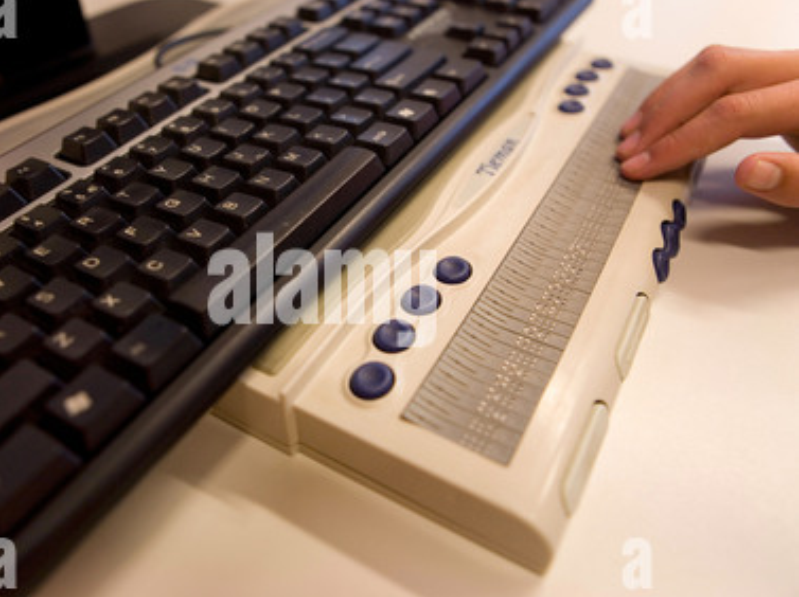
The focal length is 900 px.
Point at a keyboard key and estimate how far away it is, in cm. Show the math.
Position in the image: (289, 227)
Opposite edges: (185, 314), (374, 153)
Size in pixels = √((374 - 185)² + (314 - 153)²) = 248 px
Actual size ≈ 7.5 cm
Depth = focal length × actual size / size in pixels = 900 × 7.5 / 248 = 27.2 cm
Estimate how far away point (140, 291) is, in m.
0.243
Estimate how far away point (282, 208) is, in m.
0.270
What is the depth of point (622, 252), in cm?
29.1
